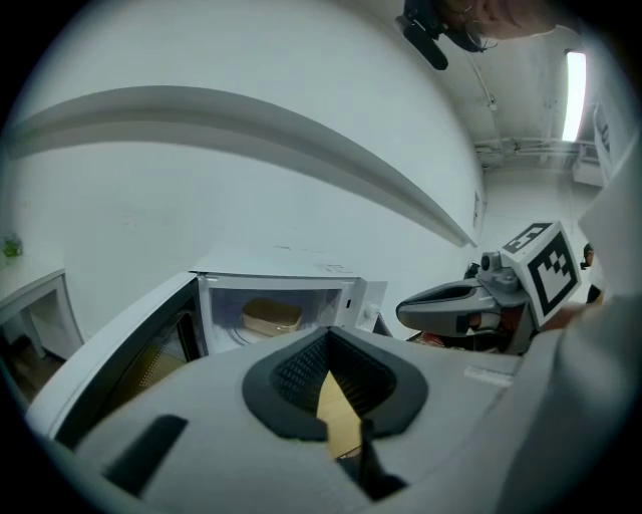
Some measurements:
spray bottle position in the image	Not in the image
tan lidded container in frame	Yes
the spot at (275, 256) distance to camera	0.443 metres
